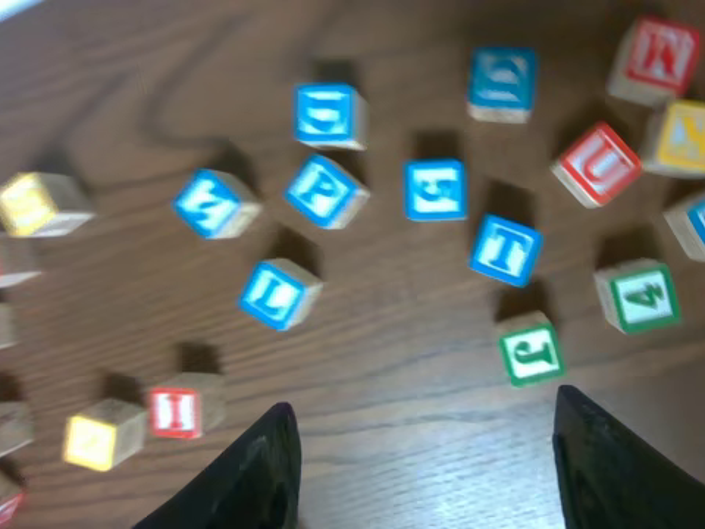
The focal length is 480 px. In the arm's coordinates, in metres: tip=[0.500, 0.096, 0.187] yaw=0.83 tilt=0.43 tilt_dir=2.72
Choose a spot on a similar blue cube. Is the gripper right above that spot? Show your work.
Similar blue cube: pixel (503, 259)
Spot straight below the gripper: (458, 314)
Error right in the image: about 0.024 m
Error up in the image: about 0.033 m
Image right, in the arm's axes = (cos(yaw), sin(yaw)) = (cos(0.83), sin(0.83)) = (0.675, 0.738)
Image up, in the arm's axes = (-sin(yaw), cos(yaw)) = (-0.738, 0.675)
Move = error right * image right + error up * image up = 0.024 * (0.675, 0.738) + 0.033 * (-0.738, 0.675) = (-0.008, 0.040) m
Goal = tip + move = (0.500, 0.096) + (-0.008, 0.040) = (0.492, 0.136) m
Length of the move = sqrt((-0.008)^2 + 0.040^2) = 0.041 m
Lined up (within 0.02 m)? 0.041 >= 0.02, so no
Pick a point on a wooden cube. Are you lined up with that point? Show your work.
Wooden cube: pixel (105, 434)
Spot straight below the gripper: (458, 314)
Error right in the image: about -0.212 m
Error up in the image: about -0.076 m
Image right, in the arm's axes = (cos(yaw), sin(yaw)) = (cos(0.83), sin(0.83)) = (0.675, 0.738)
Image up, in the arm's axes = (-sin(yaw), cos(yaw)) = (-0.738, 0.675)
Move = error right * image right + error up * image up = -0.212 * (0.675, 0.738) + (-0.076) * (-0.738, 0.675) = (-0.087, -0.208) m
Goal = tip + move = (0.500, 0.096) + (-0.087, -0.208) = (0.413, -0.112) m
Length of the move = sqrt((-0.087)^2 + (-0.208)^2) = 0.225 m
Lined up (within 0.02 m)? 0.225 >= 0.02, so no
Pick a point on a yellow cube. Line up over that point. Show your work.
Yellow cube: pixel (683, 152)
Spot straight below the gripper: (458, 314)
Error right in the image: about 0.111 m
Error up in the image: about 0.087 m
Image right, in the arm's axes = (cos(yaw), sin(yaw)) = (cos(0.83), sin(0.83)) = (0.675, 0.738)
Image up, in the arm's axes = (-sin(yaw), cos(yaw)) = (-0.738, 0.675)
Move = error right * image right + error up * image up = 0.111 * (0.675, 0.738) + 0.087 * (-0.738, 0.675) = (0.011, 0.141) m
Goal = tip + move = (0.500, 0.096) + (0.011, 0.141) = (0.511, 0.237) m
Length of the move = sqrt(0.011^2 + 0.141^2) = 0.141 m
Lined up already (within 0.02 m)? 0.141 >= 0.02, so no
